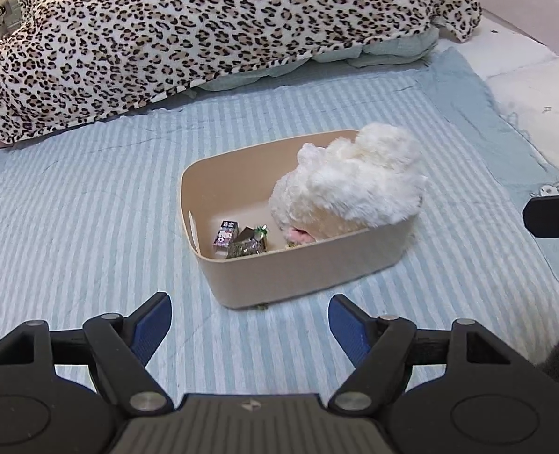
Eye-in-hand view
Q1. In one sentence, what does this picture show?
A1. A beige bin holding a fluffy white item and a couple of small packets sits on a blue striped bedsheet, with a spotted blanket behind it and black gripper fingers in the foreground.

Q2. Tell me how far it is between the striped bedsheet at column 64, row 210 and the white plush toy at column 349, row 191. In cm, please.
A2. roughly 53.0 centimetres

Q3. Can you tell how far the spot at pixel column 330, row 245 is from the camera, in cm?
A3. roughly 38.5 centimetres

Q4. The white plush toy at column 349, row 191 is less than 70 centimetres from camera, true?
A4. yes

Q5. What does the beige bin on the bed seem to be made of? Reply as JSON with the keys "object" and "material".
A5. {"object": "beige bin", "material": "plastic"}

